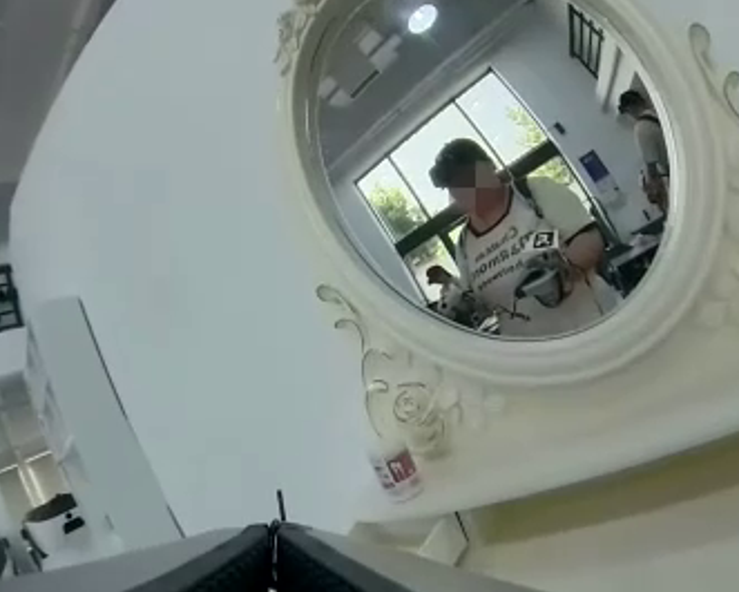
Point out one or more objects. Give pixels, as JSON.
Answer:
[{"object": "mirror", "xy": [501, 157]}]

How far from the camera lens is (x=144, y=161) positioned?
31.44 inches

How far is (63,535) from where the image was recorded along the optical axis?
47.92 inches

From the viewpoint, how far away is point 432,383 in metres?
0.47

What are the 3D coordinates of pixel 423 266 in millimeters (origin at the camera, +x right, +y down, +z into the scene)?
(75, -41, 488)

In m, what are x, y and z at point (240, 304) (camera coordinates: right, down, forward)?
(-0.272, 0.015, 0.676)

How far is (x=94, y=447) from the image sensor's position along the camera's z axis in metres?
0.94

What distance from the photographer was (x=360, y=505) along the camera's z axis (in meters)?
0.42

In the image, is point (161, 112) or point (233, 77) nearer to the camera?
point (233, 77)

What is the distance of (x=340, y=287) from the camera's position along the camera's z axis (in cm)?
51.5

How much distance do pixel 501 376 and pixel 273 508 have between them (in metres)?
0.65

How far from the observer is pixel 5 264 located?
2.44 metres

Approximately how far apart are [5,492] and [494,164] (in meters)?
3.73

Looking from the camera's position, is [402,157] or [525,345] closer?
[525,345]

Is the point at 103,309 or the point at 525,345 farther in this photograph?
the point at 103,309

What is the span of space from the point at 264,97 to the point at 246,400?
640 mm

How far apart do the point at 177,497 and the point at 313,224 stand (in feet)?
3.84

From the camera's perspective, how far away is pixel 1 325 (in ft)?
7.15
